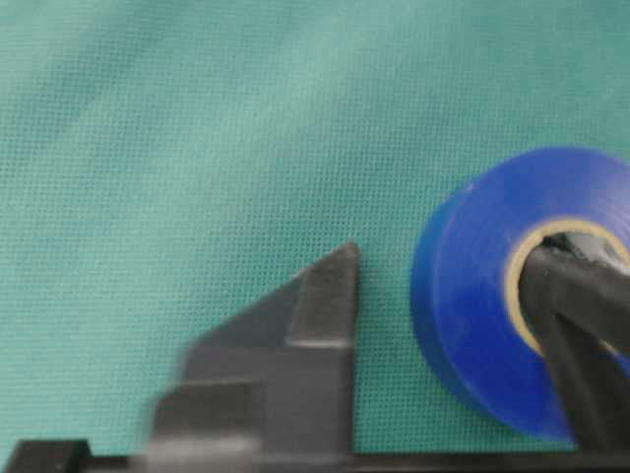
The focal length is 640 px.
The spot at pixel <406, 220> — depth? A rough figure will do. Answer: roughly 7 in
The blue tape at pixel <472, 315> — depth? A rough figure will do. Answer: roughly 6 in
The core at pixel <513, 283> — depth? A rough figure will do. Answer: roughly 6 in
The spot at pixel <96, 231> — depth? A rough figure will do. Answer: roughly 6 in
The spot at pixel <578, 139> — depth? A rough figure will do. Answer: roughly 7 in
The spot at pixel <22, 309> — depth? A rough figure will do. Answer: roughly 6 in
